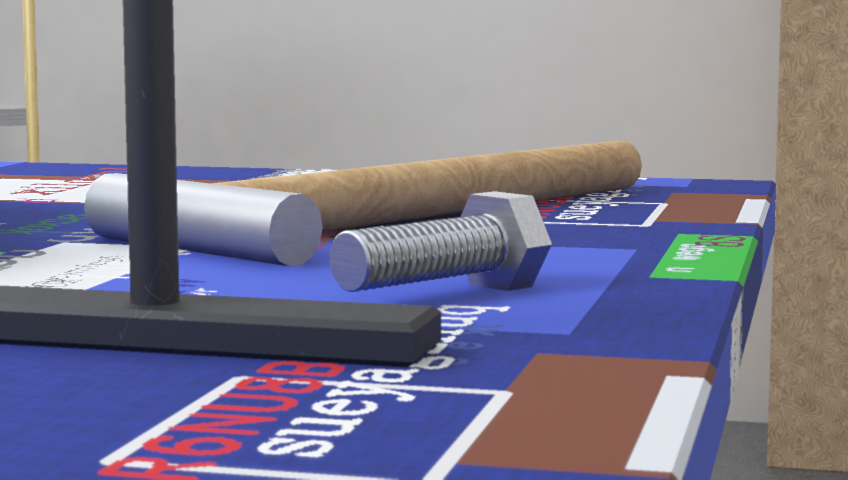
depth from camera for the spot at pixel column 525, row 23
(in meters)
~2.89 m.
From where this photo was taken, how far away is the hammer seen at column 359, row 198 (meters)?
~0.69 m.
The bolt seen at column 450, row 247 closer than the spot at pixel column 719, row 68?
Yes.
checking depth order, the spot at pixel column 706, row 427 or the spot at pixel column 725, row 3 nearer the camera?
The spot at pixel column 706, row 427.
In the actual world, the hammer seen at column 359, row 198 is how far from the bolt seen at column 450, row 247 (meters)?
~0.16 m.
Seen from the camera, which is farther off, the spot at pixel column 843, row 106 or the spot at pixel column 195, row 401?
The spot at pixel column 843, row 106.
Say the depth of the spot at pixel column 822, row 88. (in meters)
~2.51 m.
